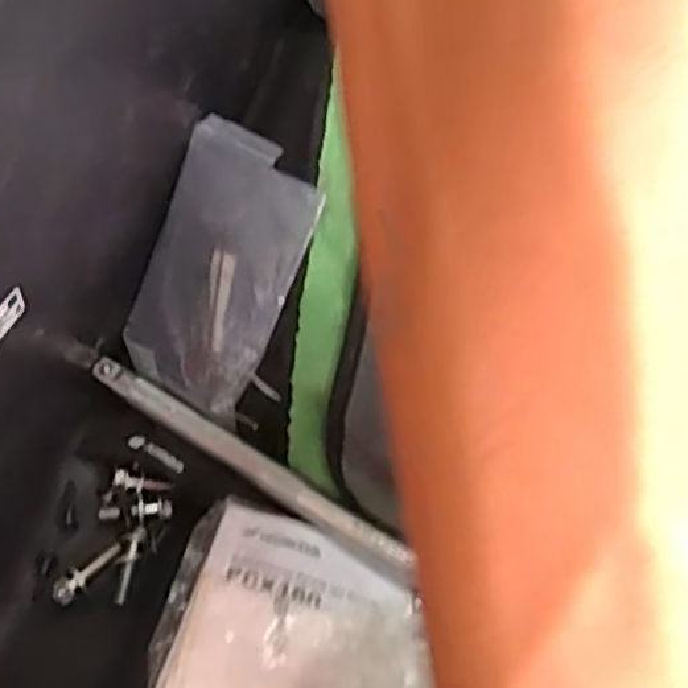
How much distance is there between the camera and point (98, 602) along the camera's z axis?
0.392 meters

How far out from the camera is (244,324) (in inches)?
15.50

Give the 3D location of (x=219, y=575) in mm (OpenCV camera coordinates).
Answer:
(-55, 99, 357)

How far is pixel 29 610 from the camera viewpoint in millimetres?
393

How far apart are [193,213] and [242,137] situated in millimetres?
47

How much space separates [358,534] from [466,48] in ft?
0.961

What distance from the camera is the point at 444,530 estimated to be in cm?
13.1

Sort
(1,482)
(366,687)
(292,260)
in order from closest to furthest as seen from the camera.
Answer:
(366,687) → (292,260) → (1,482)

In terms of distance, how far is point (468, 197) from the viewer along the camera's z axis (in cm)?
11.1

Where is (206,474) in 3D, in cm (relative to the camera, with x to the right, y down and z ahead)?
(-6.9, 6.4, 40.4)

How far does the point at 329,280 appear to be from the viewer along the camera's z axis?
0.368 metres

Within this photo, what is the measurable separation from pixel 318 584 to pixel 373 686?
0.046m

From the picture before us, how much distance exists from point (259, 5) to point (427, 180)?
1.019 ft

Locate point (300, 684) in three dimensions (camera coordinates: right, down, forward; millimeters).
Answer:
(-19, 131, 329)

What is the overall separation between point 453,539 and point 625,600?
0.079 feet

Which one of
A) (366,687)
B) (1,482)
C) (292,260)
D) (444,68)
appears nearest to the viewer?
(444,68)

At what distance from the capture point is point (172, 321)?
0.412 metres

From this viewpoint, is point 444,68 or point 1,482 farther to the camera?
point 1,482

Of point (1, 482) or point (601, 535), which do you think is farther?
point (1, 482)

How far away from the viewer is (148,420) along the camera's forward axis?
1.371 ft

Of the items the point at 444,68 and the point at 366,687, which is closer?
the point at 444,68

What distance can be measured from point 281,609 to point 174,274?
169 mm

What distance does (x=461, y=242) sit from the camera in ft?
0.373
